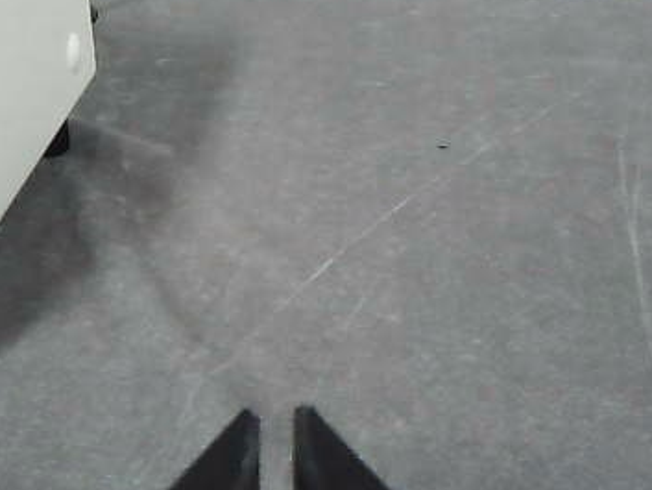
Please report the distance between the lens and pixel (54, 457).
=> Its depth is about 25.5 cm.
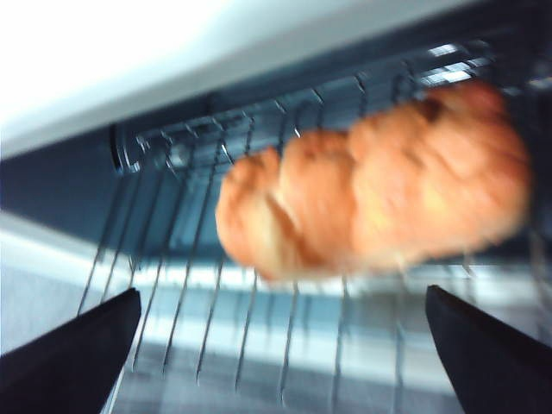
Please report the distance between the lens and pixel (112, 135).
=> Its depth is about 28.3 cm.
